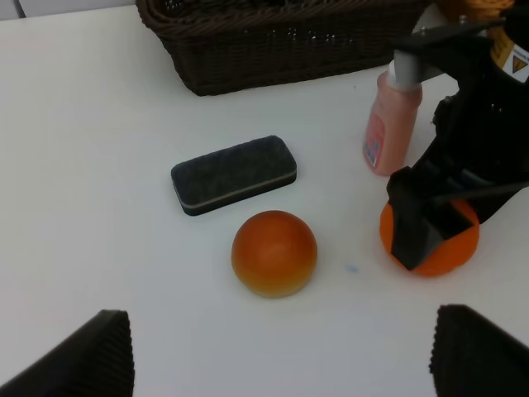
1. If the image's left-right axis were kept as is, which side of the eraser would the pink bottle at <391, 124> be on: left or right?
right
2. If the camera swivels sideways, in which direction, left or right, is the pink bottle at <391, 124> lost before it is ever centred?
left
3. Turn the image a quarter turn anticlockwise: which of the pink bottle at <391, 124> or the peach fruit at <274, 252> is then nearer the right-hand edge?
the peach fruit
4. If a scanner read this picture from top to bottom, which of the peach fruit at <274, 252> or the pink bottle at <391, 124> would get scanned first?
the pink bottle
